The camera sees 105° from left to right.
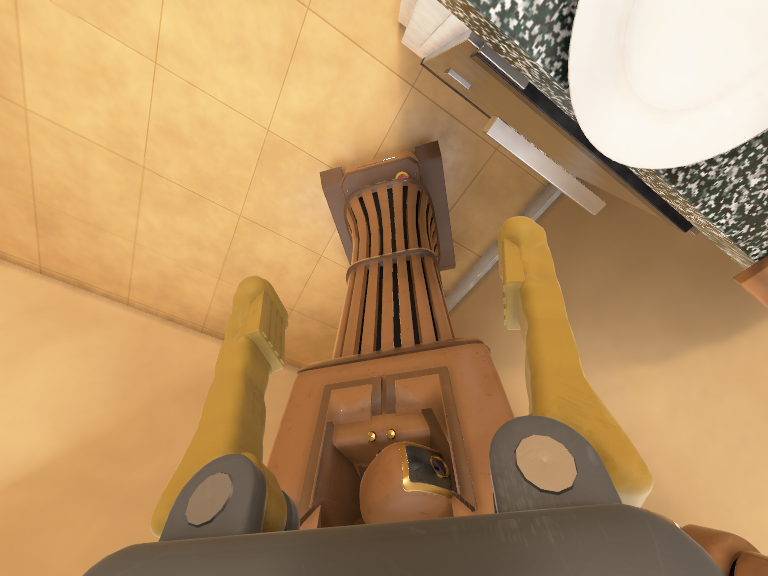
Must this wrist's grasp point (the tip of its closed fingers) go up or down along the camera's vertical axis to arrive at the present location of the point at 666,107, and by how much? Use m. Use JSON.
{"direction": "up", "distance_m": 0.174}

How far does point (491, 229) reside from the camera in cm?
135.9

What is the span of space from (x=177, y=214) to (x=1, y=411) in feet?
3.185

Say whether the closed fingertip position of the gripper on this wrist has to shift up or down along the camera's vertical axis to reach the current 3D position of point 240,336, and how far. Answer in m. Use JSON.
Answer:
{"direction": "down", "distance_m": 0.024}

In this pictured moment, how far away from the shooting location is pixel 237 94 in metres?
1.066

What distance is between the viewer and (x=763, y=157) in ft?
1.063

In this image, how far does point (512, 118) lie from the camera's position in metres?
0.687

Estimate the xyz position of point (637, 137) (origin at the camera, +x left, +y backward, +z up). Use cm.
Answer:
(-25.9, -29.9, 15.3)

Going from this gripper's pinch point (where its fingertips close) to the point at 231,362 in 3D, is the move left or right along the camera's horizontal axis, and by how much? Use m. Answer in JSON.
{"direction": "left", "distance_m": 0.050}

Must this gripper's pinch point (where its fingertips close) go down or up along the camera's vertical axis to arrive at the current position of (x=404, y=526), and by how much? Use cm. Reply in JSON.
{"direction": "down", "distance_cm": 3.9}

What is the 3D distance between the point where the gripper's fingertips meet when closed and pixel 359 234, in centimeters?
84.1

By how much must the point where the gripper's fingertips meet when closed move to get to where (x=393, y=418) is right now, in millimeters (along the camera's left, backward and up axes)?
(-13, -252, -179)

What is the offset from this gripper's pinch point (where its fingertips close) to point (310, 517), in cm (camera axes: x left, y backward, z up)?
(7.9, -18.2, -25.5)

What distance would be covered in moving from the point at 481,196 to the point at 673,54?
1030mm

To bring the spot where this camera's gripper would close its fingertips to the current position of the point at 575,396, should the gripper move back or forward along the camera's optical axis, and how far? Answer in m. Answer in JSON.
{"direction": "back", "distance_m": 0.076}

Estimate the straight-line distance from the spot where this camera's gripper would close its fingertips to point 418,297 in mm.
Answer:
490

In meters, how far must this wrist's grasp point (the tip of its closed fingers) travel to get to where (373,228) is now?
0.836

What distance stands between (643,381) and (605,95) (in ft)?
2.187

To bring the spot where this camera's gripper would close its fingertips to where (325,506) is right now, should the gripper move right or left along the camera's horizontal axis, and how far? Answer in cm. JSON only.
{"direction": "left", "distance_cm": 6.5}

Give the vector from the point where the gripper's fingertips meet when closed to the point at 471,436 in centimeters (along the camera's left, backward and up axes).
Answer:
(-10.3, -21.0, -18.1)
